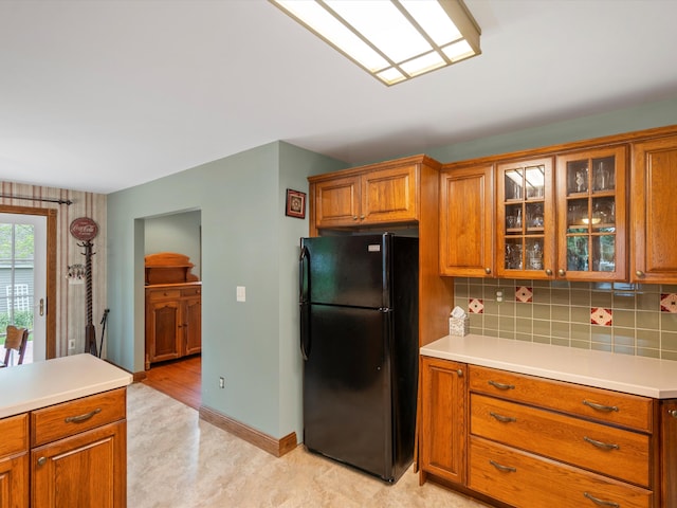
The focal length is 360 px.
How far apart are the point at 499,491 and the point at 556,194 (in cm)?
178

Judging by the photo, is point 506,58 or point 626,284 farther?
point 626,284

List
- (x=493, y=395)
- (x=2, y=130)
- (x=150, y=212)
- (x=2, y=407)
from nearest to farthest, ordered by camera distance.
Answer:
(x=2, y=407), (x=493, y=395), (x=2, y=130), (x=150, y=212)

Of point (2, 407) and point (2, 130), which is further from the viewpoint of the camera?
point (2, 130)

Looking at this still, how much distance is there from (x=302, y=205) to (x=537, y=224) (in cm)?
170

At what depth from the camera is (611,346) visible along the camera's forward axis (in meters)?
2.23

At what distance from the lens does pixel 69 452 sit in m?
1.58

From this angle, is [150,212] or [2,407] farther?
[150,212]

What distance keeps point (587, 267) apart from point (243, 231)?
2.42 meters

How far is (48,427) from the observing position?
1.52 metres

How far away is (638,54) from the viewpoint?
1589mm

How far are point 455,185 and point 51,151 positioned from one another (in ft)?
10.8

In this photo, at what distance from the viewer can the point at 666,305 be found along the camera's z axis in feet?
6.82

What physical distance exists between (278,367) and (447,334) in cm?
132

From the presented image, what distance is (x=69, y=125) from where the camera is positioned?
2391 mm

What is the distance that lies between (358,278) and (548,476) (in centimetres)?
151

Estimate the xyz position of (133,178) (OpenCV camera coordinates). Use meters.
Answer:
(-2.25, -0.83, 3.90)

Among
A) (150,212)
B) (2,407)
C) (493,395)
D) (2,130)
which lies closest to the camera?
(2,407)

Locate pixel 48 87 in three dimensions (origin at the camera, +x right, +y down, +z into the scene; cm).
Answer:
(-152, -87, 186)

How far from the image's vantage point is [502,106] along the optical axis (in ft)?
6.97

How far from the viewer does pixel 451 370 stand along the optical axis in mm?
2229

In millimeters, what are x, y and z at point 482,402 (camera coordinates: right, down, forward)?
(860, 885, 2115)

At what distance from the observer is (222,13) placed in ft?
4.26
